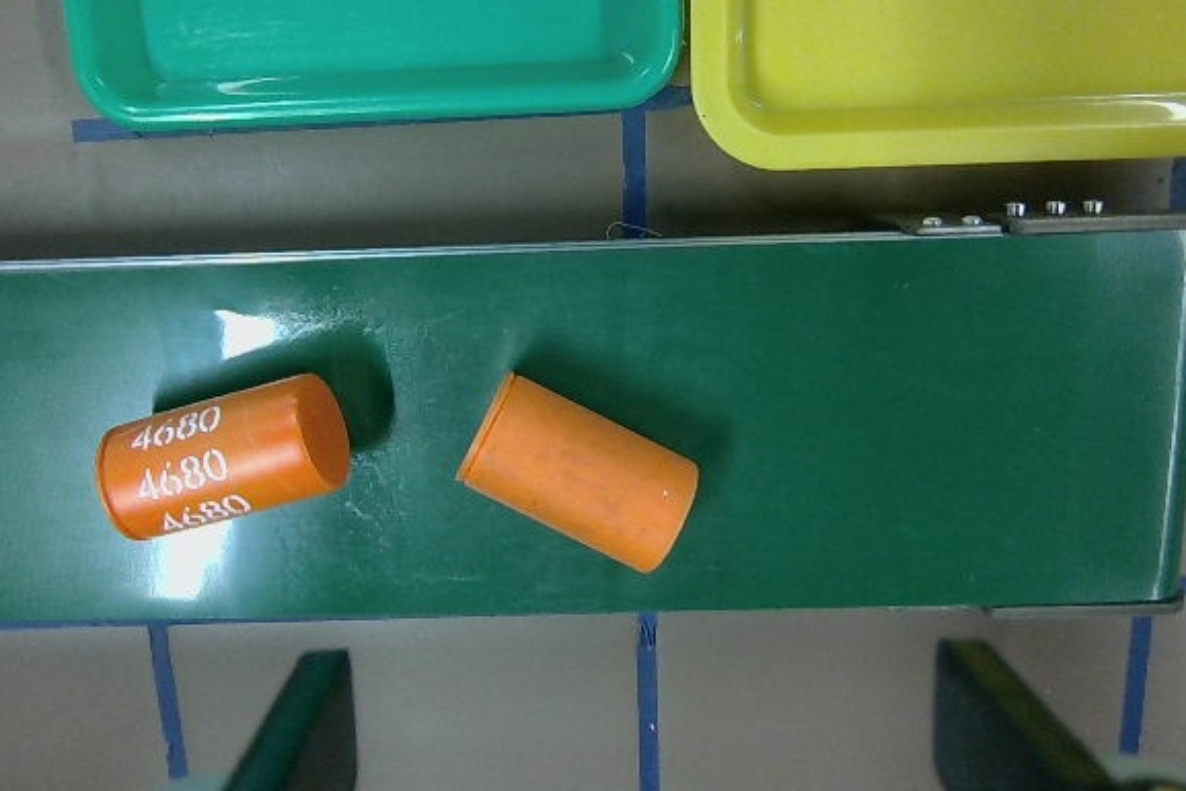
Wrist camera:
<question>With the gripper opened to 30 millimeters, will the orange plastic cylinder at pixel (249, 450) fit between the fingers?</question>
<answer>No</answer>
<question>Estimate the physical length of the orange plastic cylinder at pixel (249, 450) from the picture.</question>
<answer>91 millimeters</answer>
